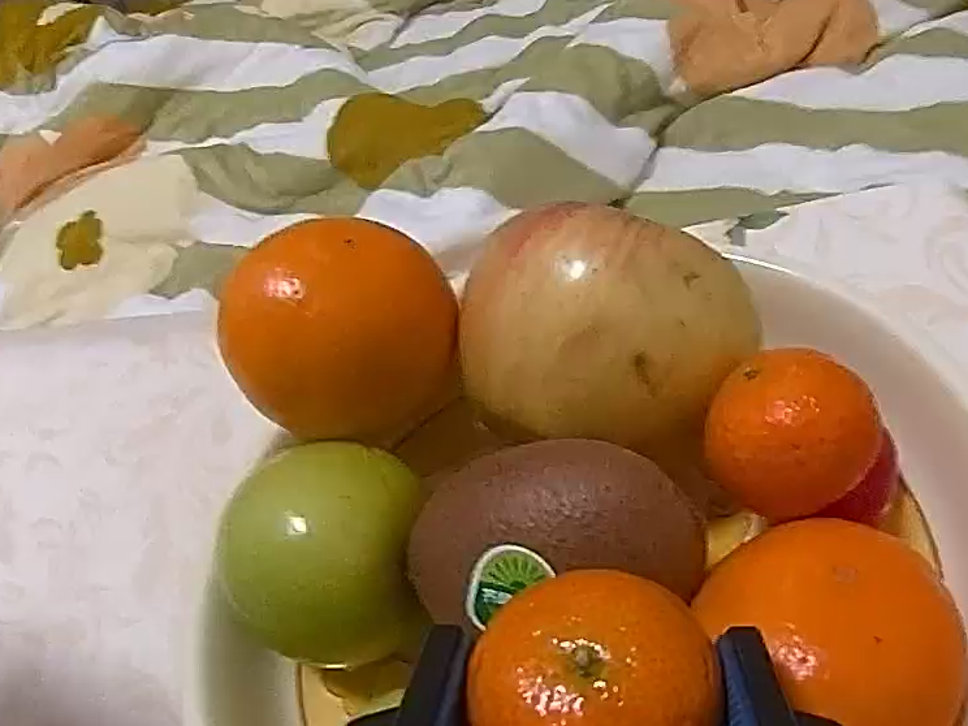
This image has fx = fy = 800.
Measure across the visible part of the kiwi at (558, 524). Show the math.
Real size: about 5.7 cm
Opposite edges: (410, 543), (693, 508)
Apparent size = sqrt((693 - 410)^2 + (543 - 508)^2) = 285 px
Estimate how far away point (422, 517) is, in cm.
16.1
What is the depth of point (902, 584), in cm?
13.7
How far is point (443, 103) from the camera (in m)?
0.67
